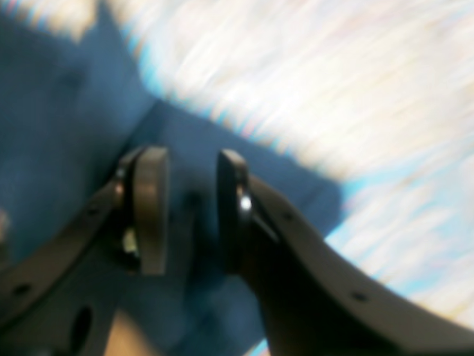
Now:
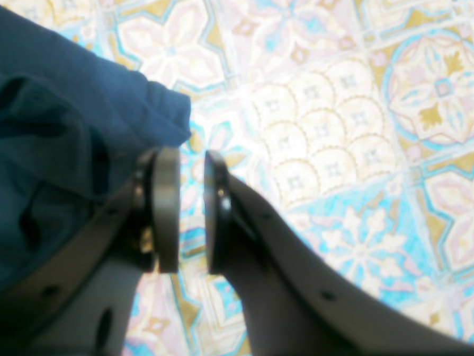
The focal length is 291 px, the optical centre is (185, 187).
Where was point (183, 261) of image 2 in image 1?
hidden
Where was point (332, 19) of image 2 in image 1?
out of view
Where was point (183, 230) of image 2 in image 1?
hidden
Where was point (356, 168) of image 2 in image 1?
[394, 142]
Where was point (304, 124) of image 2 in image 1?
[342, 99]
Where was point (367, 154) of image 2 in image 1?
[406, 127]
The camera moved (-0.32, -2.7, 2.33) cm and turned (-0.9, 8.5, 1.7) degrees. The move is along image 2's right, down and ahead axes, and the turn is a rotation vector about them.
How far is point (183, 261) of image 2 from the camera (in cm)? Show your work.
Same point in image 1: hidden, so can't triangulate
Estimated depth ≈ 20.3 cm
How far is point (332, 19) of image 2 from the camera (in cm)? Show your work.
Same point in image 1: out of view, so can't triangulate
Estimated depth ≈ 20.8 cm
